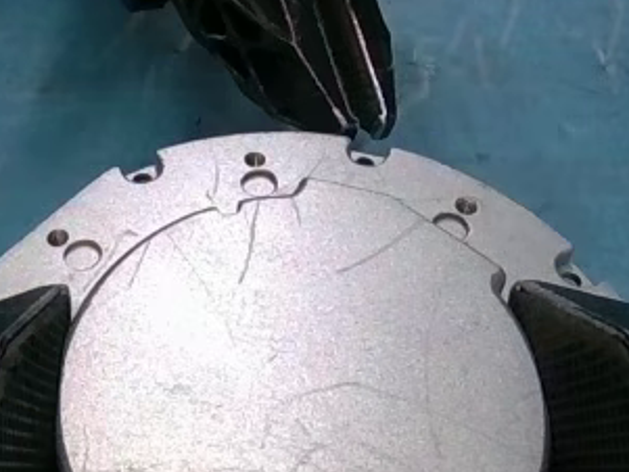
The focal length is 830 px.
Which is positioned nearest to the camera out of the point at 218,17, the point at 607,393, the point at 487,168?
the point at 607,393

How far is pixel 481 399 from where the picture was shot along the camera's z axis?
0.293 feet

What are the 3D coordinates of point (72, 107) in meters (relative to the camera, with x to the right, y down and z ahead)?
(-0.069, -0.037, 0.229)

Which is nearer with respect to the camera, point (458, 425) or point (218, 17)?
point (458, 425)

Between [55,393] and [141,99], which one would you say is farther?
[141,99]

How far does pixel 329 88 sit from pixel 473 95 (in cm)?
9.7

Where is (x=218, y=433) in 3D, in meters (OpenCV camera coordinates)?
(-0.010, 0.020, 0.083)

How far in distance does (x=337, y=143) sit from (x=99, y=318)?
46mm

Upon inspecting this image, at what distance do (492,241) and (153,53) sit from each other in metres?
0.165

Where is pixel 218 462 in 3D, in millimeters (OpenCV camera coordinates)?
(-10, 22, 81)

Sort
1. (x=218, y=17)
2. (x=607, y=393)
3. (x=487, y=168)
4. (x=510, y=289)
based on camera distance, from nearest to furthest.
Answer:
1. (x=607, y=393)
2. (x=510, y=289)
3. (x=218, y=17)
4. (x=487, y=168)

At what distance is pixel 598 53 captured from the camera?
256 millimetres

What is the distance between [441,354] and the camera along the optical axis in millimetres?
93

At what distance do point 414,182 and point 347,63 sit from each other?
0.141ft

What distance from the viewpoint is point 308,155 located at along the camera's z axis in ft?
0.389

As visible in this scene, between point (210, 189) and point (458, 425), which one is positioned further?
point (210, 189)

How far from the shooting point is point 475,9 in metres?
0.268

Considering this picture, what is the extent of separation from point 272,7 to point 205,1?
0.060 feet

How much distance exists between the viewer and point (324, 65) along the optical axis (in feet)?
0.499

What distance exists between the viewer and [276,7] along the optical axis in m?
0.157

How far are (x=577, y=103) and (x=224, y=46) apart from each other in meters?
0.111

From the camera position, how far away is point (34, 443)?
7.9cm

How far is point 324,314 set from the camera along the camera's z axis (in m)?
0.095
